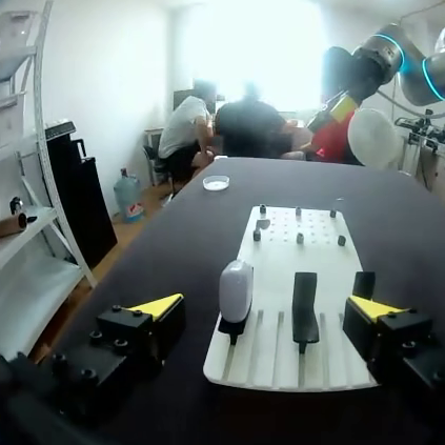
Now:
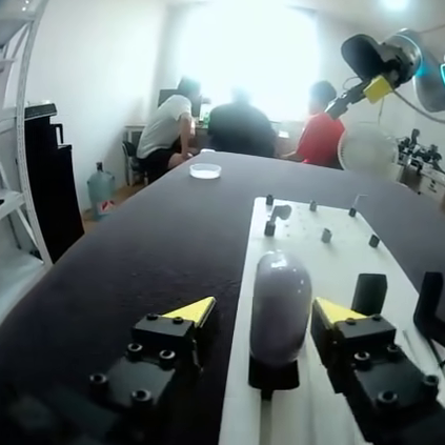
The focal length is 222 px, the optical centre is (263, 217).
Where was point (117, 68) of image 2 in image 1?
[128, 78]
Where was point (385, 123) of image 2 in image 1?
[400, 104]
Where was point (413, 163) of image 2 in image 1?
[429, 144]
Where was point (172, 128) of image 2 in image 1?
[189, 130]
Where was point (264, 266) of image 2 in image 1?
[222, 271]
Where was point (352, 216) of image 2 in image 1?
[333, 217]
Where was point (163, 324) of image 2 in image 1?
on the gripper
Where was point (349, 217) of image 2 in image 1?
[330, 218]
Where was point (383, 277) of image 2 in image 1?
[314, 275]
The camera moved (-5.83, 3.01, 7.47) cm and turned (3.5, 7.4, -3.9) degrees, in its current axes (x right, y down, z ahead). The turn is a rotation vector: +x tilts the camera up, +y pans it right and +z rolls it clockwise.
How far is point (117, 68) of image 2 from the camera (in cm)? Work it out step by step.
Match in image 1: (128, 78)
Lens distortion: too large to triangulate
Depth ≈ 145.1 cm
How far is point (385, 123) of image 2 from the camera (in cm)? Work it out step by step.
Match in image 1: (400, 104)
Lens distortion: too large to triangulate
Depth ≈ 252.7 cm
